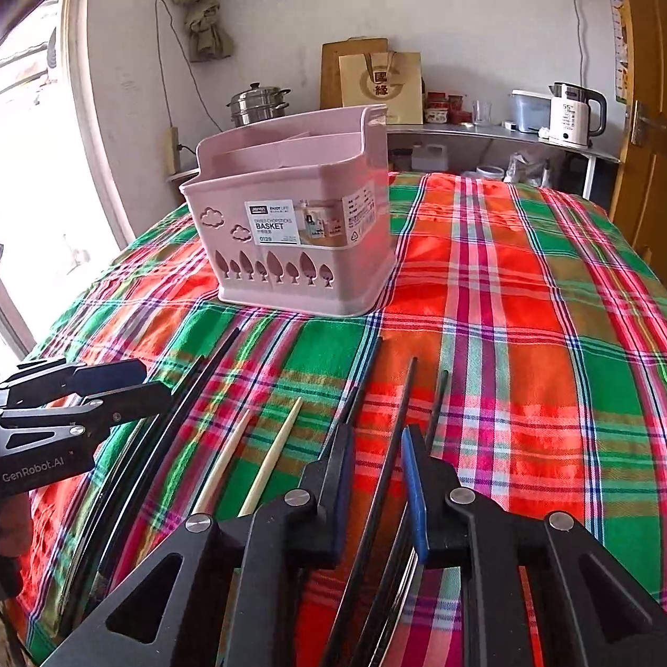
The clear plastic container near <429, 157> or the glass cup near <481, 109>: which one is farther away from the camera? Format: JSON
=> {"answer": "clear plastic container"}
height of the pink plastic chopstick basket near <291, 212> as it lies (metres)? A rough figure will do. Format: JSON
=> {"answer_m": 0.13}
